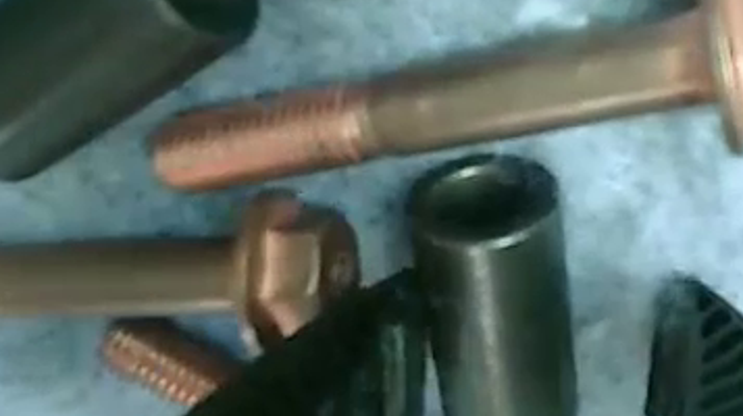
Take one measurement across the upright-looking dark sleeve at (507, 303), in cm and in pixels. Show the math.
Actual span: about 1.6 cm
Endpoints: (428, 310), (569, 298)
Span in pixels = sqrt((569 - 428)^2 + (310 - 298)^2) = 142 px
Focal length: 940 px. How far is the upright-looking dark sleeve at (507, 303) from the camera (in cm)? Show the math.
Distance from the camera = focal length * actual span / span in pixels = 940 * 1.6 / 142 = 10.6 cm
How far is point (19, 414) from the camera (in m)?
0.14
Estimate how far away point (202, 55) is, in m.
0.10
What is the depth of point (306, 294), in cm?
10.7
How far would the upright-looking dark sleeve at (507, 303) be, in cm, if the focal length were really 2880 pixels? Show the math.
Distance from the camera = focal length * actual span / span in pixels = 2880 * 1.6 / 142 = 32.5 cm
